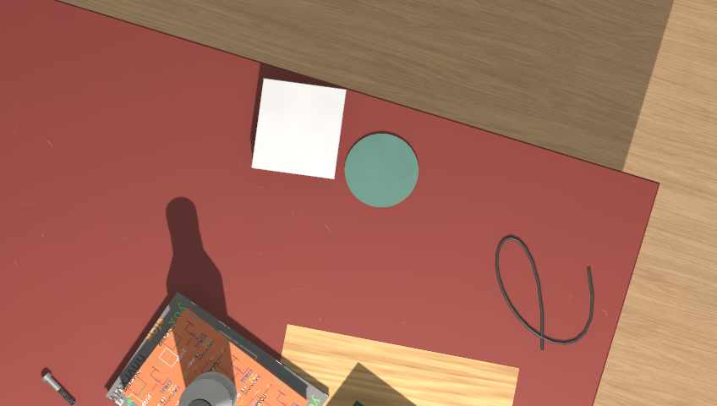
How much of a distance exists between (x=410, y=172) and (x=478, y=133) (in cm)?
9.8

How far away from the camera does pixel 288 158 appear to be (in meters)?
2.514

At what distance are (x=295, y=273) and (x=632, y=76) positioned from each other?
1099mm

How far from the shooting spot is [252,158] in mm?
2559

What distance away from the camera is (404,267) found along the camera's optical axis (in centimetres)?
255.9

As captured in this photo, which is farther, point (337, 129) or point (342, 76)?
point (342, 76)

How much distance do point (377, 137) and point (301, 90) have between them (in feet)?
0.381

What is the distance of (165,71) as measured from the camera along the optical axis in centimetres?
256.0

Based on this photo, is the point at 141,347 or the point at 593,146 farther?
the point at 593,146

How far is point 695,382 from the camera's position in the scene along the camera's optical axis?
3463 millimetres

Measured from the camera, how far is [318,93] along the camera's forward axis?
251.6 cm

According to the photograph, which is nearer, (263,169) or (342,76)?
(263,169)

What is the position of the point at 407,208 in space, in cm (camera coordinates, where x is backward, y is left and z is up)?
(-256.0, -6.0, -0.7)

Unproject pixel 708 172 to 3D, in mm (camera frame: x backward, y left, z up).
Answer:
(-3468, -589, 50)

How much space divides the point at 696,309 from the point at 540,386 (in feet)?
3.184

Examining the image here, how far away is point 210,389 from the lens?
235.4 centimetres

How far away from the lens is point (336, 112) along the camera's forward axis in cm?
251.5
